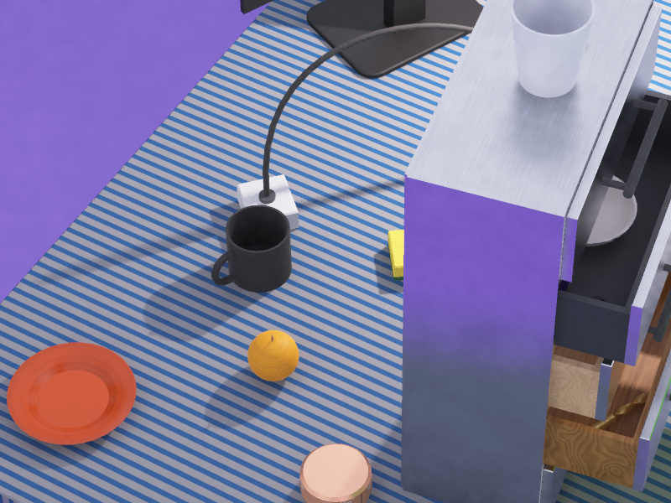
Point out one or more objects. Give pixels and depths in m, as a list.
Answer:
- mug (256,250): 2.987 m

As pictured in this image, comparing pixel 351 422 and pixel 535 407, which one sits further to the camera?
pixel 351 422

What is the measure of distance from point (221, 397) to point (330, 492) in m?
0.220

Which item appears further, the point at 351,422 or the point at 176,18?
the point at 176,18

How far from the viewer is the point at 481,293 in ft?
7.943

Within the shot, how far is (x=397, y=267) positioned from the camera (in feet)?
9.629

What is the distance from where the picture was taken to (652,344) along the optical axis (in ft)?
8.951

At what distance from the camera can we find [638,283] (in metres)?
2.407

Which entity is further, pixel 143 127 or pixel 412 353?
pixel 143 127

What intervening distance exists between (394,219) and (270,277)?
0.203 metres

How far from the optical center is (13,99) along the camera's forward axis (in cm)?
420.3

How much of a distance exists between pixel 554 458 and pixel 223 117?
79.8 cm

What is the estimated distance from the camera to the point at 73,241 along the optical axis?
3008 mm

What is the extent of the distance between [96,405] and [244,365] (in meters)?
0.191

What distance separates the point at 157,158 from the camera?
122.25 inches

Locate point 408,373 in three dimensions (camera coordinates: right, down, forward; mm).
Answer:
(81, 136, 2567)

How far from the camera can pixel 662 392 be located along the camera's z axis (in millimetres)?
2560

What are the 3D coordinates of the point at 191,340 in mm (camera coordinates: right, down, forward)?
(-181, 112, 2894)
